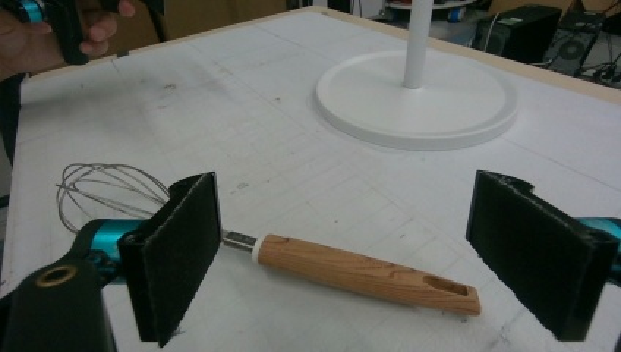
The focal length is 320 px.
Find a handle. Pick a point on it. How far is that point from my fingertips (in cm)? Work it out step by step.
Where the fingertips would meet: pixel (335, 194), depth ≈ 11.2 cm
Handle: pixel (366, 273), depth ≈ 16.5 cm
Ahead = object depth - fingertip depth = 16.5 - 11.2 = 5.3 cm
Right of the fingertips ≈ 2.1 cm
Down from the fingertips ≈ 4.4 cm
Total distance = √(ahead² + right² + down²) = √(5.3² + 2.1² + 4.4²) = 7.2 cm
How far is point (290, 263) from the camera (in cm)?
17.3
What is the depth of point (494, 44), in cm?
143.2
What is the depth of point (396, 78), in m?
0.359
